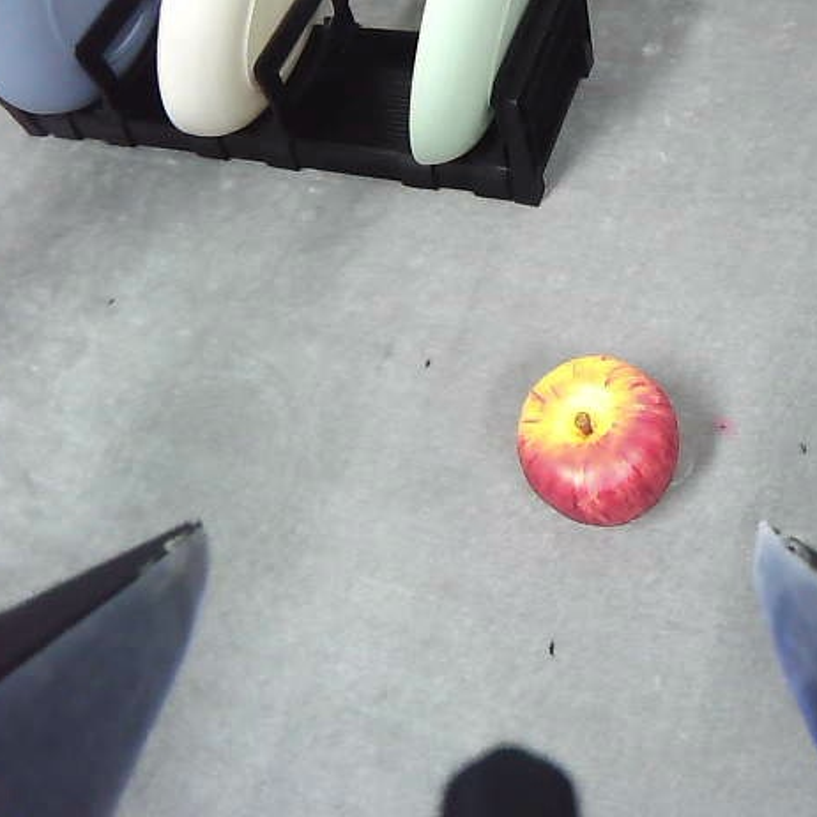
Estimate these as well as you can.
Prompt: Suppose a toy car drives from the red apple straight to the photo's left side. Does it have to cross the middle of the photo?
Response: yes

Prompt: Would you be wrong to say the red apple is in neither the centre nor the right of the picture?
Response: yes

